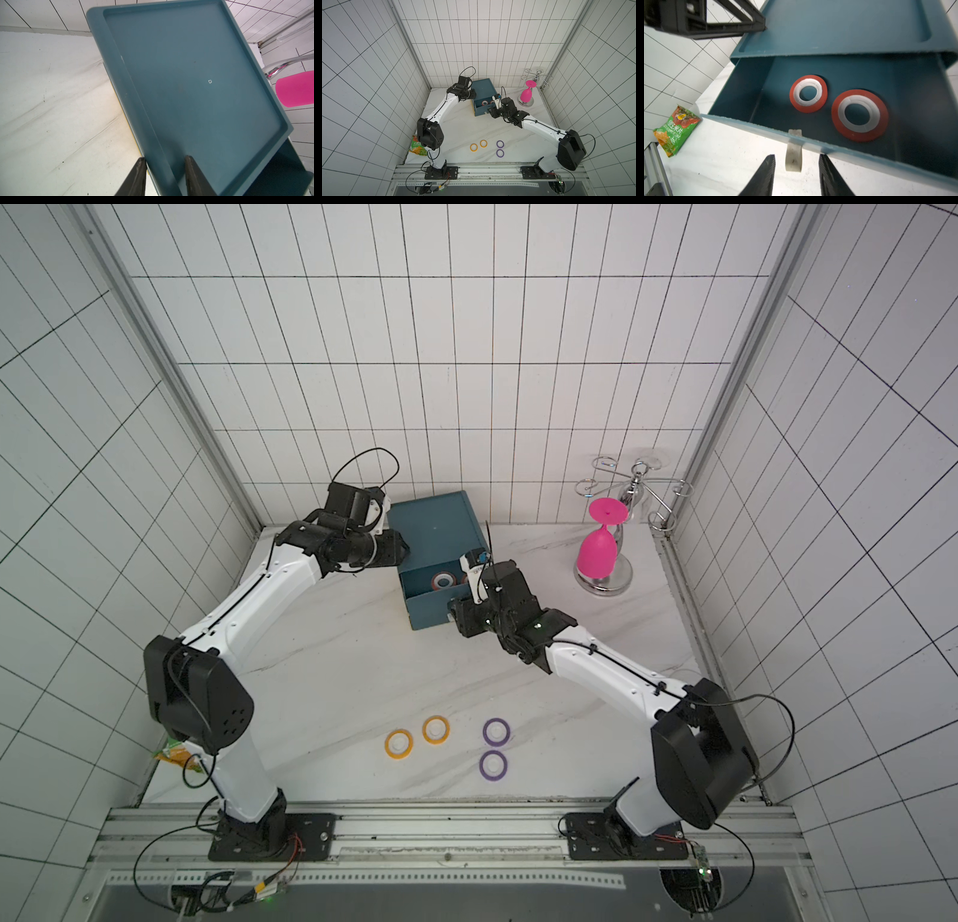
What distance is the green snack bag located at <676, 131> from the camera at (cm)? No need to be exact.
39
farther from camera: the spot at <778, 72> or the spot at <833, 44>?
spot at <778, 72>
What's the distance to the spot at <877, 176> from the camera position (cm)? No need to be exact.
21
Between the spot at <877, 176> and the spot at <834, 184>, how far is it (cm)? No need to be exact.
22
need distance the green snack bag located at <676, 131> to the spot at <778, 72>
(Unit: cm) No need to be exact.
47
